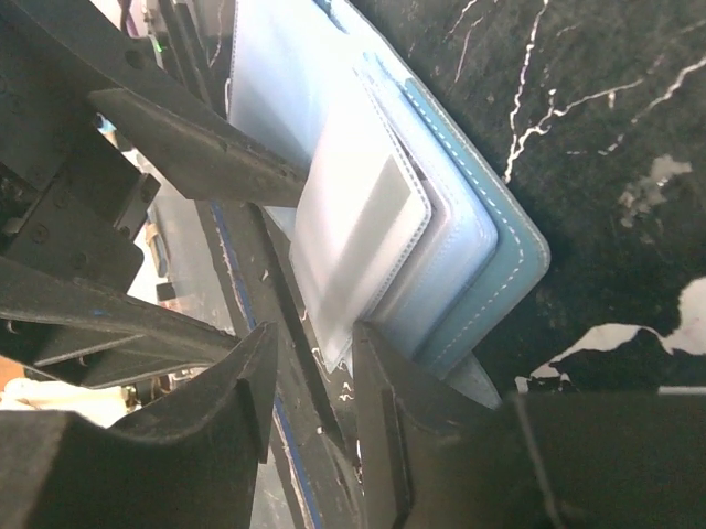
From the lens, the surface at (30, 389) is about 0.75 m away.
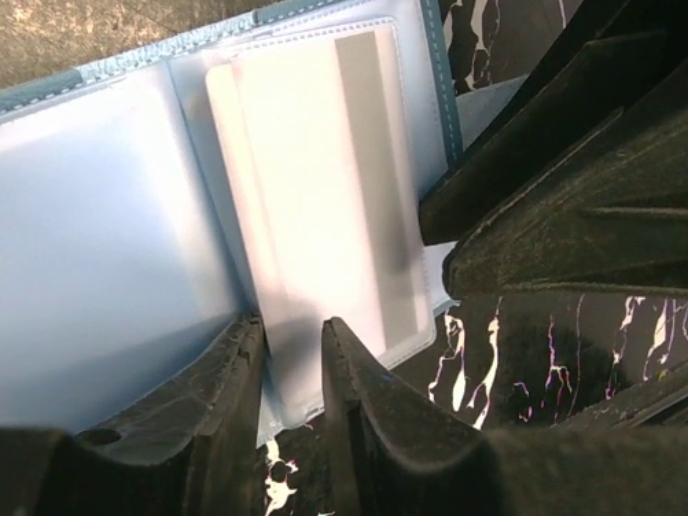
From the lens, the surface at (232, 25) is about 0.13 m away.
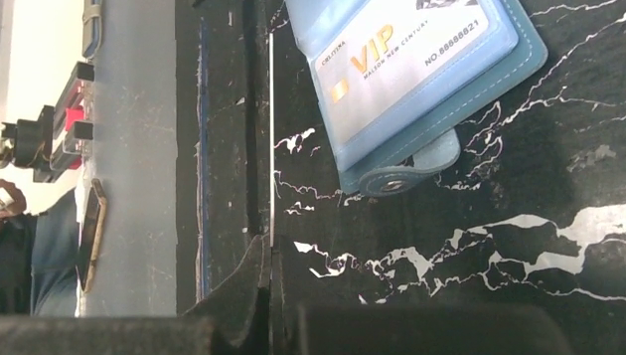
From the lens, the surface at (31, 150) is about 0.90 m away.
